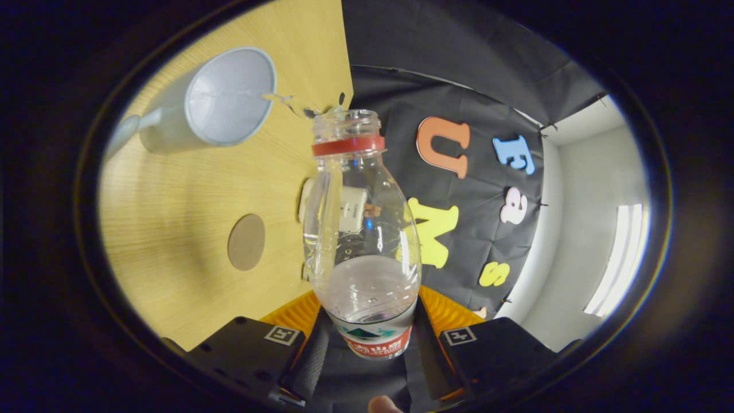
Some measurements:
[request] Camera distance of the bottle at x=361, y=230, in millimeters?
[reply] About 80 mm.
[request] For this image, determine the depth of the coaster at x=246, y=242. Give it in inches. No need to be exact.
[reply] About 11 in.
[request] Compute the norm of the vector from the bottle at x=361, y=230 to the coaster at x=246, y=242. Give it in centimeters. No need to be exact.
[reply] About 32 cm.
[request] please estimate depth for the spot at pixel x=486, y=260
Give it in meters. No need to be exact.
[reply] About 0.98 m.
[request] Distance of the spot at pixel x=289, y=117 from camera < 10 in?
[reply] Nope.
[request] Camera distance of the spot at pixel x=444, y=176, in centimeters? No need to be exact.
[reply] About 86 cm.
